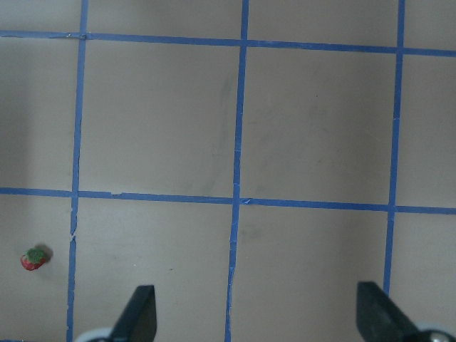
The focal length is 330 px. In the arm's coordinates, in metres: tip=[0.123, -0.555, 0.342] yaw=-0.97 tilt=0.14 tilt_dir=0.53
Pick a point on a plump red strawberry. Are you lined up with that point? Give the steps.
Plump red strawberry: pixel (32, 260)
Going straight down, the gripper lands at: (237, 218)
Error right in the image: about -0.298 m
Error up in the image: about -0.049 m
Image right, in the arm's axes = (cos(yaw), sin(yaw)) = (cos(-0.97), sin(-0.97)) = (0.565, -0.825)
Image up, in the arm's axes = (-sin(yaw), cos(yaw)) = (0.825, 0.565)
Move = error right * image right + error up * image up = -0.298 * (0.565, -0.825) + (-0.049) * (0.825, 0.565) = (-0.209, 0.218) m
Target = tip + move = (0.123, -0.555) + (-0.209, 0.218) = (-0.086, -0.337) m
Length of the move = sqrt((-0.209)^2 + 0.218^2) = 0.302 m
Lined up (within 0.02 m)? 0.302 >= 0.02, so no
